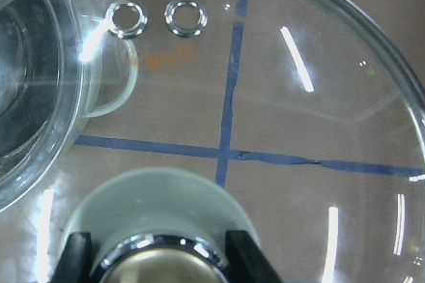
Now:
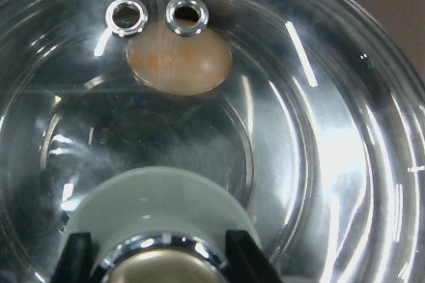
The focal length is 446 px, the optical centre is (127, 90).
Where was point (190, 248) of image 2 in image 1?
moved
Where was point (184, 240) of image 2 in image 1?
moved
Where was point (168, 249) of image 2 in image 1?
moved
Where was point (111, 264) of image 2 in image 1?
moved
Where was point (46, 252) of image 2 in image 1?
out of view
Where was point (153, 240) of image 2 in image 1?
moved
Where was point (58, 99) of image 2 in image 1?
out of view
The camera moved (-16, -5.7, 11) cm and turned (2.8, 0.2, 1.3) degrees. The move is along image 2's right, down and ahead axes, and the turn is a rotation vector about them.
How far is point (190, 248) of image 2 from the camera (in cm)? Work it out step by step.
Match in image 1: it moved, so can't triangulate
Estimated depth ≈ 13.0 cm
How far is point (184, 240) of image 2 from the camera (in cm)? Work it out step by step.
Match in image 1: it moved, so can't triangulate
Estimated depth ≈ 13.1 cm
